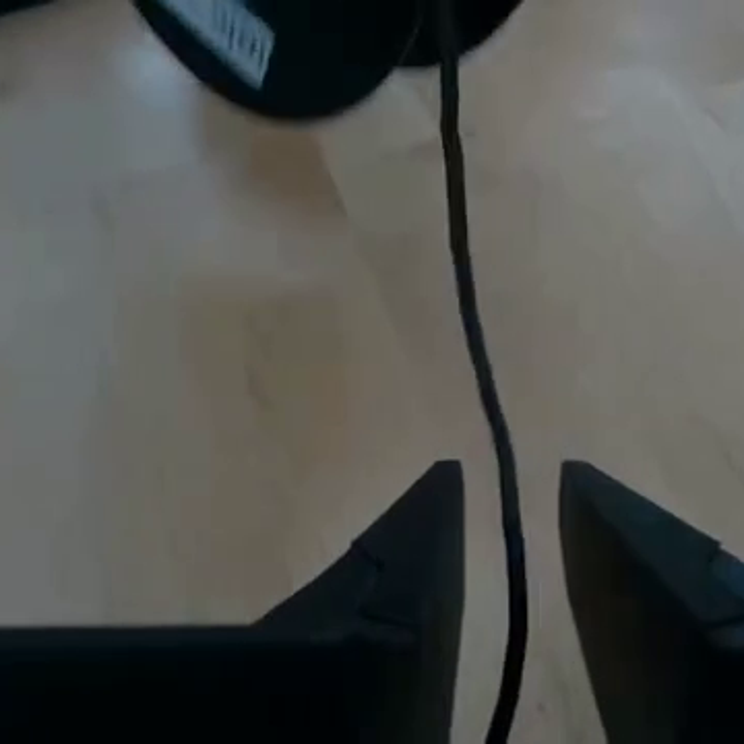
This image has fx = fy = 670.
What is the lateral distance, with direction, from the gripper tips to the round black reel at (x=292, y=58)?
1.3 inches left

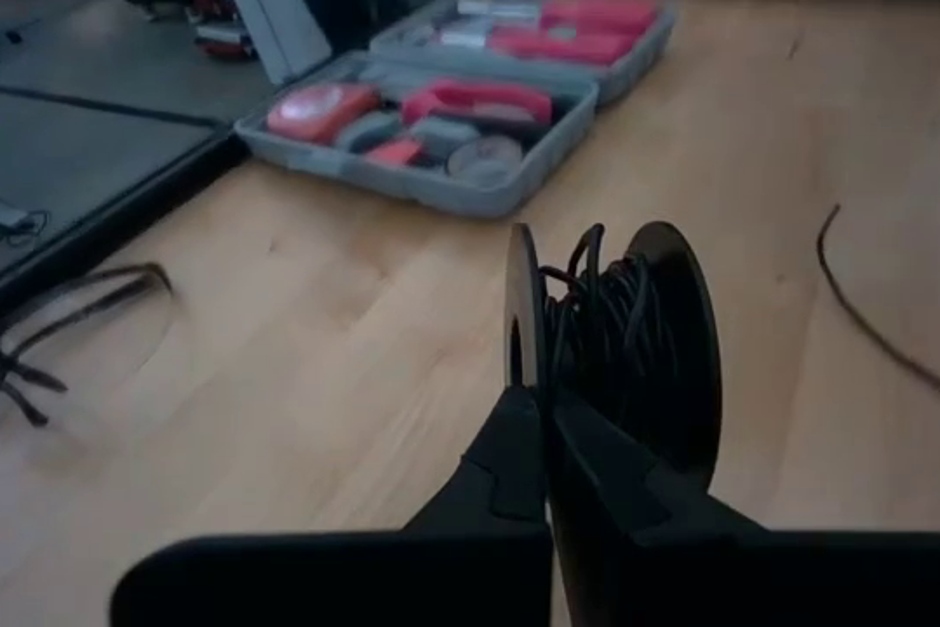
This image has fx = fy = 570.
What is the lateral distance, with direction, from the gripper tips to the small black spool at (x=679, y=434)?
1.2 inches right

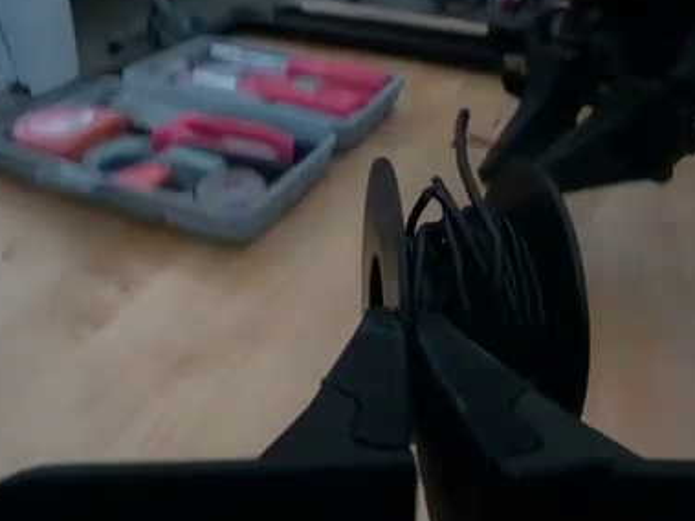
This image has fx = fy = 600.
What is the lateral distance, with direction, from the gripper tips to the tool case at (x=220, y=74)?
4.9 inches left

